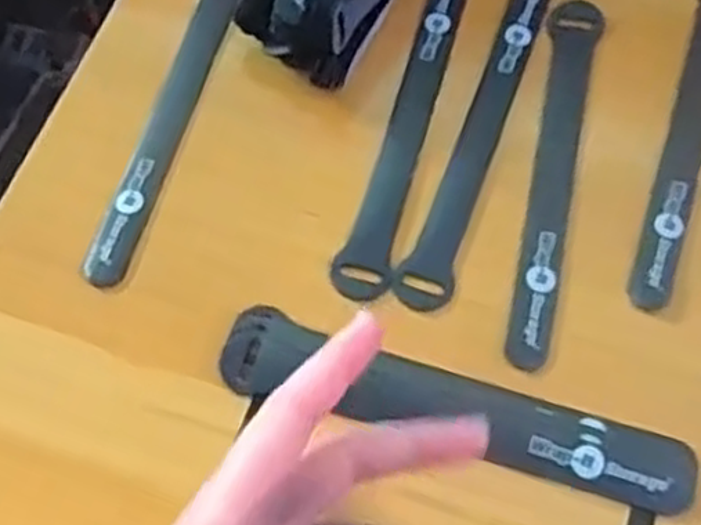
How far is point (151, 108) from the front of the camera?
0.482 m

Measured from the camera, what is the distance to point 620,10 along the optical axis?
1.670 feet

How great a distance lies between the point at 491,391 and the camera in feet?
1.347

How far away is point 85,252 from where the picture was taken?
17.53 inches

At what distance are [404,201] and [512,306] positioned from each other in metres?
0.074

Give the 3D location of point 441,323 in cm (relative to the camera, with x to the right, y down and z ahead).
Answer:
(4.0, 2.7, 42.3)

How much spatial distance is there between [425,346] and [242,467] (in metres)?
0.156

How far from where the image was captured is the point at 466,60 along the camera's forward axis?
0.495 m

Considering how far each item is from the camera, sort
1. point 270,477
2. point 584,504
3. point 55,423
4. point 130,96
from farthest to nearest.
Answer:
point 130,96 > point 55,423 > point 584,504 > point 270,477

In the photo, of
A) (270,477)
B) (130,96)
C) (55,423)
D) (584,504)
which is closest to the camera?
(270,477)

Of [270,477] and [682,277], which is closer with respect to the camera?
[270,477]

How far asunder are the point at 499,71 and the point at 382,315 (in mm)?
151

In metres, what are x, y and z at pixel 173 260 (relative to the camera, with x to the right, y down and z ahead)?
(-0.084, -0.001, 0.453)

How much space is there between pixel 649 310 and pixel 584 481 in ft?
0.281

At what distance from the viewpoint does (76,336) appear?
43.4 cm

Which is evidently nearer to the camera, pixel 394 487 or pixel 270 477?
pixel 270 477

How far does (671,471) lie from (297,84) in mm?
273

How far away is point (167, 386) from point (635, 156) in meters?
0.248

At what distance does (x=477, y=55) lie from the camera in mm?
495

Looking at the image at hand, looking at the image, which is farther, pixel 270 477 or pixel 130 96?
pixel 130 96

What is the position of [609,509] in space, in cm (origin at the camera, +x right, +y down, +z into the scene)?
(10.4, 10.0, 38.5)

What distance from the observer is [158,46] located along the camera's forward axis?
50.0cm

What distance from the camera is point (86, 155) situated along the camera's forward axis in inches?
18.27
